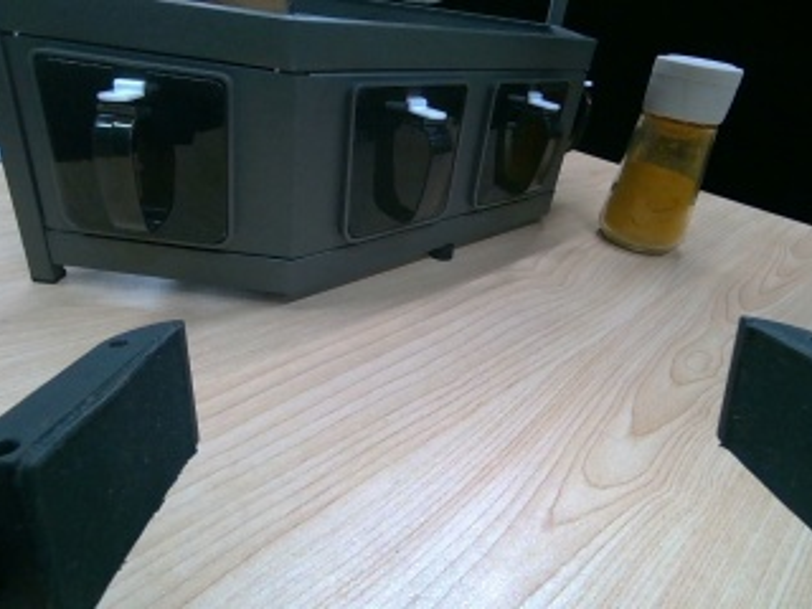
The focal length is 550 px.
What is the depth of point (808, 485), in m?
0.08
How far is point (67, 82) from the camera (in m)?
0.25
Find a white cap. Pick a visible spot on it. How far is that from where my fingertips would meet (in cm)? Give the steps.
Where the fingertips would meet: pixel (445, 342), depth ≈ 11.4 cm
White cap: pixel (691, 90), depth ≈ 37.0 cm
Forward = object depth - fingertip depth = 37.0 - 11.4 = 25.6 cm
Right of the fingertips ≈ 18.9 cm
Down from the fingertips ≈ -15.3 cm
Distance = √(forward² + right² + down²) = √(25.6² + 18.9² + (-15.3)²) = 35.3 cm
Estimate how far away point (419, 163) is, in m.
0.30
